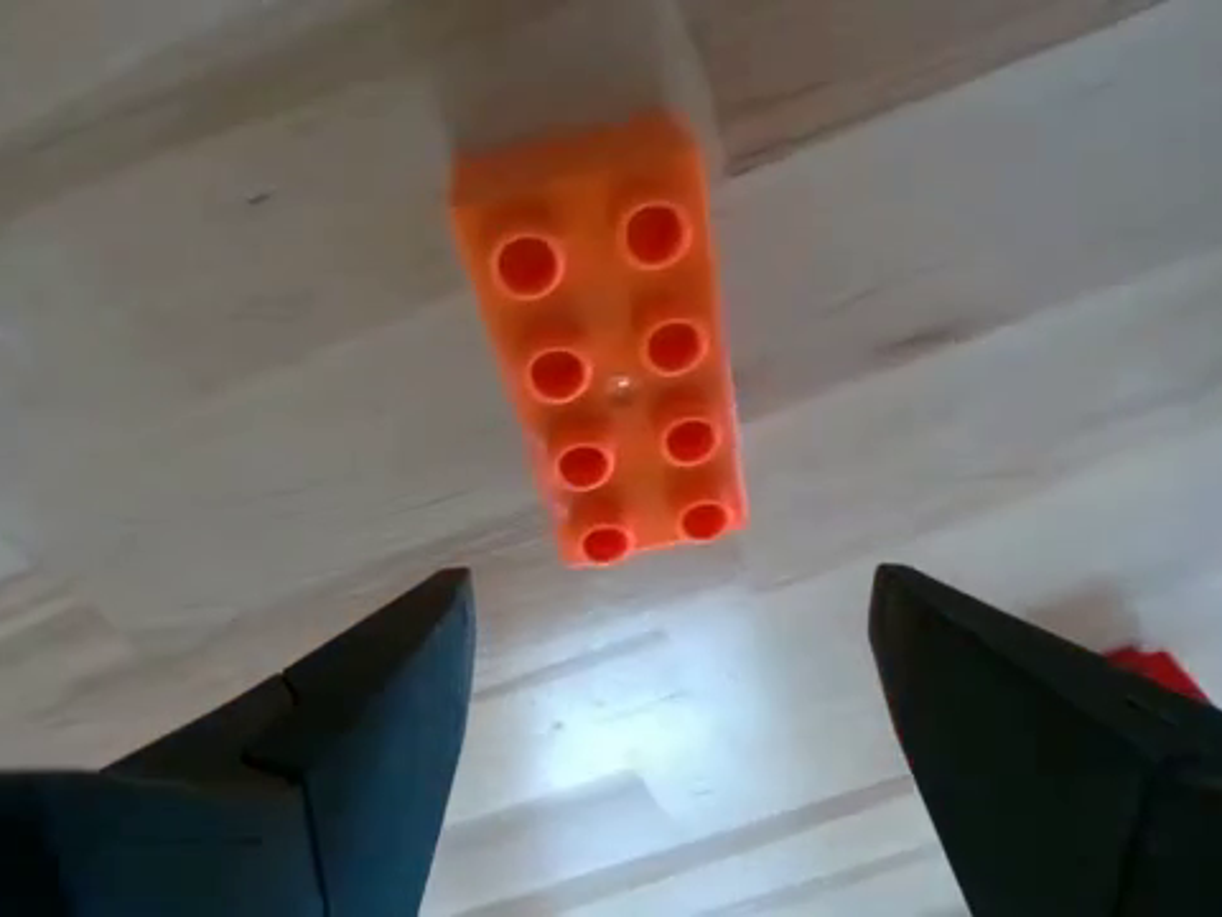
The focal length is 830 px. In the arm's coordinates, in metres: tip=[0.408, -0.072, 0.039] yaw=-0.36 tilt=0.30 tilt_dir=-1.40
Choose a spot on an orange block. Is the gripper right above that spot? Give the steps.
Orange block: at (602, 345)
Spot straight below the gripper: (647, 492)
Gap right in the image ≈ -0.007 m
Gap up in the image ≈ 0.025 m
Image right, in the arm's axes = (cos(yaw), sin(yaw)) = (cos(-0.36), sin(-0.36)) = (0.936, -0.352)
Image up, in the arm's axes = (-sin(yaw), cos(yaw)) = (0.352, 0.936)
Move = gap right × image right + gap up × image up = -0.007 × (0.936, -0.352) + 0.025 × (0.352, 0.936) = (0.002, 0.026) m
New position = tip + move = (0.408, -0.072) + (0.002, 0.026) = (0.410, -0.046) m
Length of the move = √(0.002² + 0.026²) = 0.026 m
Lined up (within 0.02 m)? 0.026 ≥ 0.02, so no
